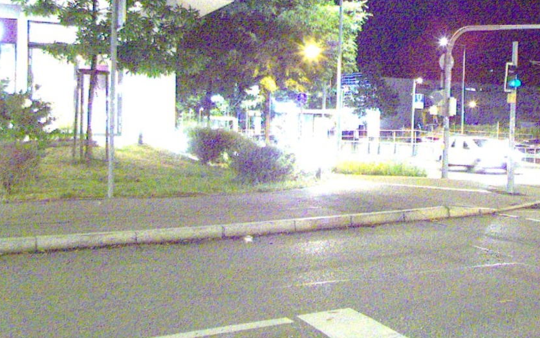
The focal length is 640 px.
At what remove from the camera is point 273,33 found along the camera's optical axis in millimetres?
30573

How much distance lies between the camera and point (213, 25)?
3483cm

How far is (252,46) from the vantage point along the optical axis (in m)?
30.4

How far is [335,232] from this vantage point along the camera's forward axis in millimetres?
8248

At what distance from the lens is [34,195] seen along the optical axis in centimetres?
928

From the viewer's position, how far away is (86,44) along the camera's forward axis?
42.6 feet

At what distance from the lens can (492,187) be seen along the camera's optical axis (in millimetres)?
14245

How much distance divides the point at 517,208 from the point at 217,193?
5.43 metres

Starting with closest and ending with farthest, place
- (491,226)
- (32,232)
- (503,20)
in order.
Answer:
(32,232) < (491,226) < (503,20)

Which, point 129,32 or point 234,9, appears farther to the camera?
point 234,9

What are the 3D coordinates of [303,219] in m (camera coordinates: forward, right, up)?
(8.83, 0.47, -0.66)

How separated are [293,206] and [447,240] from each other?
245cm

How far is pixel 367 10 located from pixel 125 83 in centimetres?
1771

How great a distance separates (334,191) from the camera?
10.9 m

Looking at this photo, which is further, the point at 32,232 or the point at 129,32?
the point at 129,32

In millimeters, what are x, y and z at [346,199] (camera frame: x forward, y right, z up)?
(10241, 1249, -468)

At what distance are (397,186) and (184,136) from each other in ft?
23.4

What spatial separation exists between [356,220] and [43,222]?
14.0 ft

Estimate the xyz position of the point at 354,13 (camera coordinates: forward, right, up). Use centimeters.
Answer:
(3457, 472, 827)

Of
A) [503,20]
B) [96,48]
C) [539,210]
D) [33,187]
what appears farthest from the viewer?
[503,20]

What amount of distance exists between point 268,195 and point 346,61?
21.6 metres

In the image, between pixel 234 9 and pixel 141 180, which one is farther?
pixel 234 9

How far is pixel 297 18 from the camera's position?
28.9 metres
